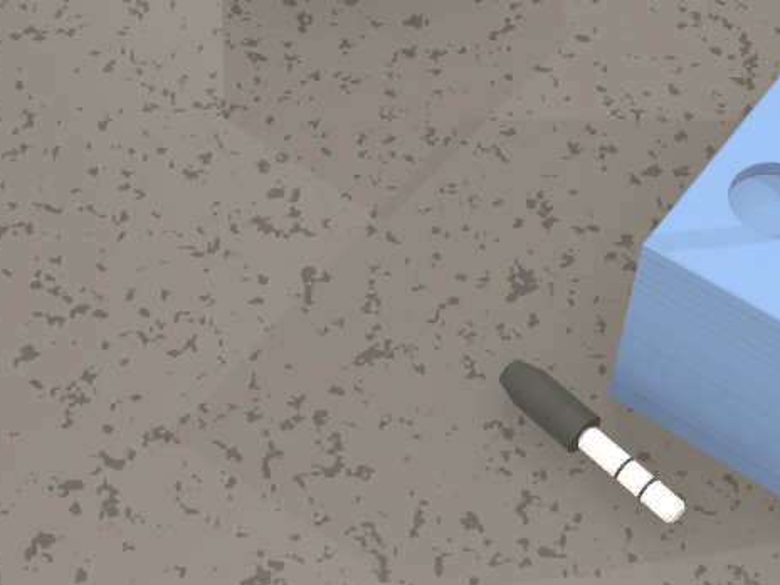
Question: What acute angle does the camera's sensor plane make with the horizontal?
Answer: roughly 35°

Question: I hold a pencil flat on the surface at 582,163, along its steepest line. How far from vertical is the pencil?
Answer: roughly 90°

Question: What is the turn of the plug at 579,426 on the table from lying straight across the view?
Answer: roughly 46°

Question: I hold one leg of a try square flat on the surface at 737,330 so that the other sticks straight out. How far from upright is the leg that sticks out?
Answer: roughly 90°

